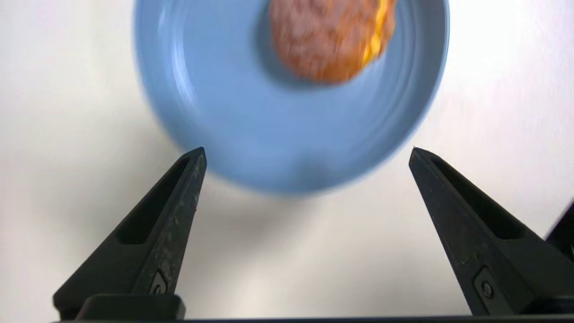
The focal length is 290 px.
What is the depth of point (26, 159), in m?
0.26
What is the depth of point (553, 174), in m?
0.21
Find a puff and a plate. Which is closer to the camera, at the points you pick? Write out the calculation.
Puff: at (327, 40), depth ≈ 15.8 cm
Plate: at (233, 134), depth ≈ 22.1 cm
Comparison: 15.8 < 22.1
Closer: puff
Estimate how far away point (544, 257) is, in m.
0.07
